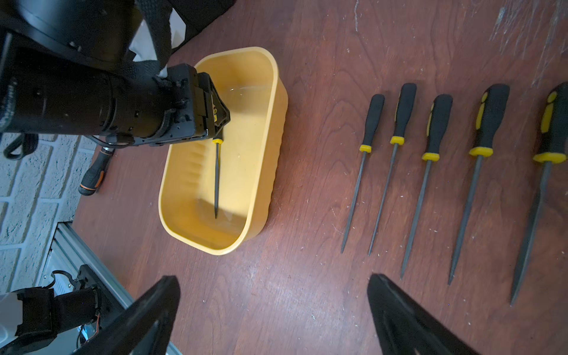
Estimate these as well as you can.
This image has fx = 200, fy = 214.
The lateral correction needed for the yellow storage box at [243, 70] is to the left.
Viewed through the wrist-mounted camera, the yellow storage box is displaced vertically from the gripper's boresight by 8.4 cm up.
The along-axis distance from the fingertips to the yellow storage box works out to 26.2 cm.
